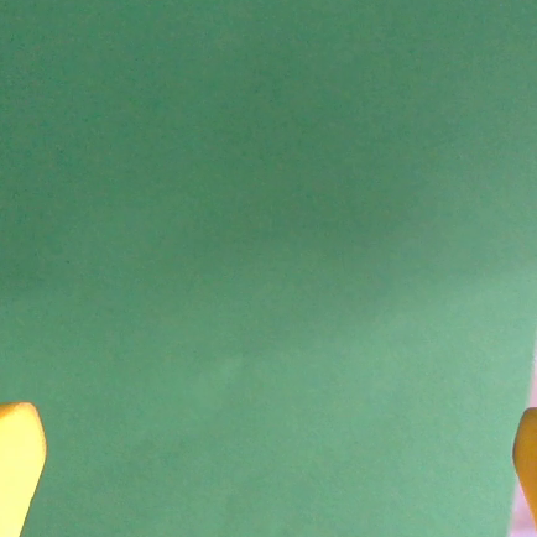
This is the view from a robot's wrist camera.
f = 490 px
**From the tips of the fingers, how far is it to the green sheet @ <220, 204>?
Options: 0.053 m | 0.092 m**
0.053 m

